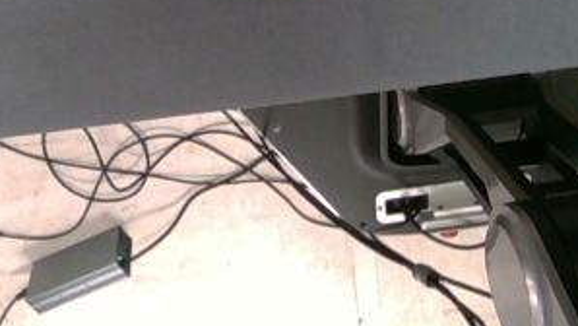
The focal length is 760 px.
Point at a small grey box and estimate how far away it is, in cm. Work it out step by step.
Pixel: (99, 259)
Edges: (27, 290), (131, 247)
Span in pixels = √((131 − 27)² + (290 − 247)²) = 113 px
Actual span ≈ 21.6 cm
Distance from the camera = focal length × actual span ÷ span in pixels = 760 × 21.6 ÷ 113 = 145.3 cm
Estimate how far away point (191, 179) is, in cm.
137.7
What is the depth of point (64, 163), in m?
1.346
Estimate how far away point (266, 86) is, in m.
0.250
